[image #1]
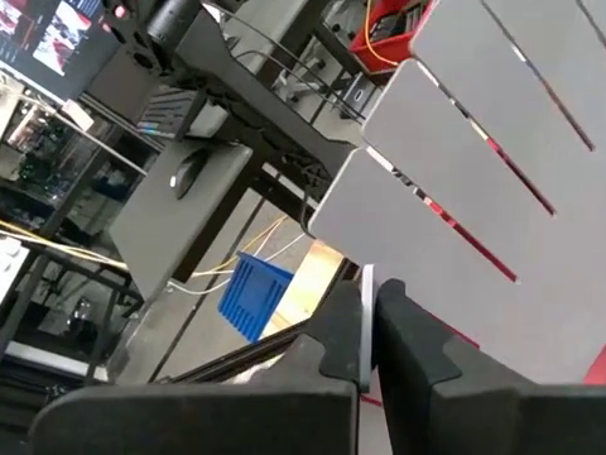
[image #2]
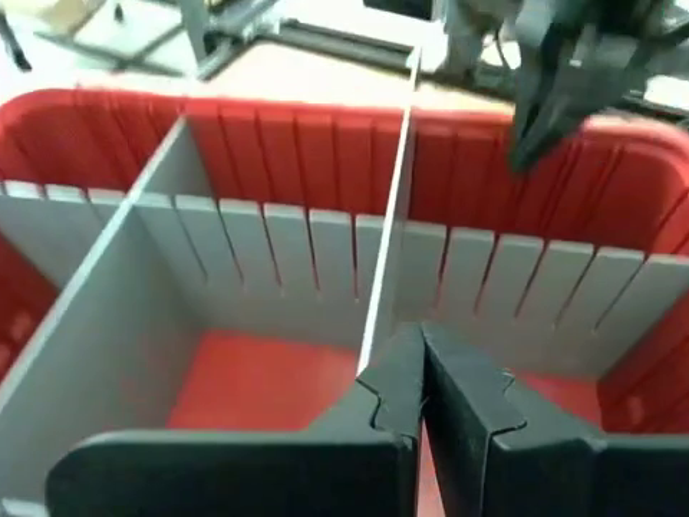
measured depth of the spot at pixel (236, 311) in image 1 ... 1.27 m
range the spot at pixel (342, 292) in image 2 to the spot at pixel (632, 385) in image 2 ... 0.23 m
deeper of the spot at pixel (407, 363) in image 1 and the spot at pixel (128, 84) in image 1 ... The spot at pixel (128, 84) in image 1
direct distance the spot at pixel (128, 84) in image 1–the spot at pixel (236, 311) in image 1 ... 2.04 m
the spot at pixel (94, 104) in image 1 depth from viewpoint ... 2.61 m
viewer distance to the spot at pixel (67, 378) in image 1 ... 2.60 m
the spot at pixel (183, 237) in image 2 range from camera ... 0.34 m
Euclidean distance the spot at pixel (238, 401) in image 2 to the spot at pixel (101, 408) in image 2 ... 0.13 m
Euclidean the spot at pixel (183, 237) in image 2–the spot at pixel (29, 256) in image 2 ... 0.15 m
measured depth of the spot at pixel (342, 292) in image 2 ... 0.36 m
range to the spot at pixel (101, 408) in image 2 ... 0.30 m
